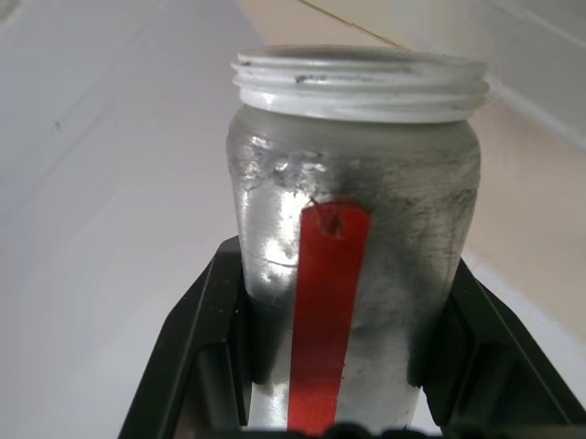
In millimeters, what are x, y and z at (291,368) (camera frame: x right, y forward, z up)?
(0, 67, -27)

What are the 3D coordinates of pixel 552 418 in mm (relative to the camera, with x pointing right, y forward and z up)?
(41, 56, -31)

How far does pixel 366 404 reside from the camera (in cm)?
7.2

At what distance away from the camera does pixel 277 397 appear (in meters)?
0.07

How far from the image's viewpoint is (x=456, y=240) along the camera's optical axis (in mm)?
61

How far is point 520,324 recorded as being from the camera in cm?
6.4

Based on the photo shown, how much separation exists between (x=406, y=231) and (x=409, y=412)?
0.05 meters

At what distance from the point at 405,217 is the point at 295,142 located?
2.0 cm

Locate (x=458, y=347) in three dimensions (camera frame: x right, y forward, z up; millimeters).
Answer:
(30, 64, -23)

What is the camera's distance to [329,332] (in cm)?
6.2

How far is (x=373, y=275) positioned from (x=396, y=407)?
3.6cm

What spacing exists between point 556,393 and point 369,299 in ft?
0.11

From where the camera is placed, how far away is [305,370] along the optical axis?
0.219ft

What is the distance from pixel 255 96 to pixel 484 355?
0.193 ft

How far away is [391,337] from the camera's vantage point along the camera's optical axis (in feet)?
0.21

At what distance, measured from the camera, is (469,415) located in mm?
64

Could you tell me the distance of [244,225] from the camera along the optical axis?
63 millimetres
